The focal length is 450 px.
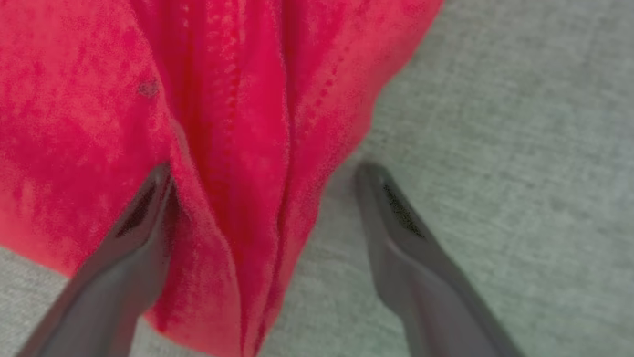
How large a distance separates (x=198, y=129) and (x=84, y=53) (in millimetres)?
30

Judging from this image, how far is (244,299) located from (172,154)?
3.5cm

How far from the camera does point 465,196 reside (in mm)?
97

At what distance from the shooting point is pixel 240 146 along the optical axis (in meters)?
0.092

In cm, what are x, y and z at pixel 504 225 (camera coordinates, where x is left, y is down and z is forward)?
(-3.9, 0.9, 9.9)

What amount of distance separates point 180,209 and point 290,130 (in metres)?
0.030

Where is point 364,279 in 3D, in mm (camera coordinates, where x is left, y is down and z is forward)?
(-10, 22, 101)

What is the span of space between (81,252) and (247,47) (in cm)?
6.0

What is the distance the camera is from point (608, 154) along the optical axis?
96 mm

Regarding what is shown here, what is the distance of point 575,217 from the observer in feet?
0.324

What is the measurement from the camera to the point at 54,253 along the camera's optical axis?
0.097m

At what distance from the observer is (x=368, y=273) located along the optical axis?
100mm

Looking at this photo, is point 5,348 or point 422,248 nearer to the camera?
point 422,248

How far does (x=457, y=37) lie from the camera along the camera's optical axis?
9.1 centimetres

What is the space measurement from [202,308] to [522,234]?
0.071m

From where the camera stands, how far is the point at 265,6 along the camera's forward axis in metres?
0.085

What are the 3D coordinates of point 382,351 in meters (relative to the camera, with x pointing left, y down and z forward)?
(-0.014, 0.039, 0.105)

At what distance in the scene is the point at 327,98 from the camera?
0.295 ft

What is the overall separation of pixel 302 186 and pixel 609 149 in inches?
2.47
